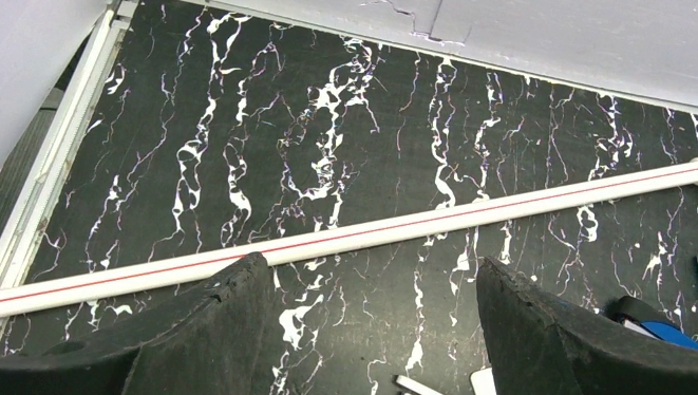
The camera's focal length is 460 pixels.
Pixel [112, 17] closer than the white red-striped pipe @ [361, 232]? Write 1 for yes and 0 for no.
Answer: 0
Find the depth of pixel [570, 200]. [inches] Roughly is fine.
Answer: Around 19 inches.
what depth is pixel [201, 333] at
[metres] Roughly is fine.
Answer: That's 0.10 metres.
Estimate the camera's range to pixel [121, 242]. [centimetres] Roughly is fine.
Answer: Roughly 46 centimetres.
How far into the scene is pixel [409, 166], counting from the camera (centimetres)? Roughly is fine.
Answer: I'd say 51 centimetres.
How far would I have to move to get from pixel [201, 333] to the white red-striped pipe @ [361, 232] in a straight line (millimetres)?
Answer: Somewhere around 366 millimetres.
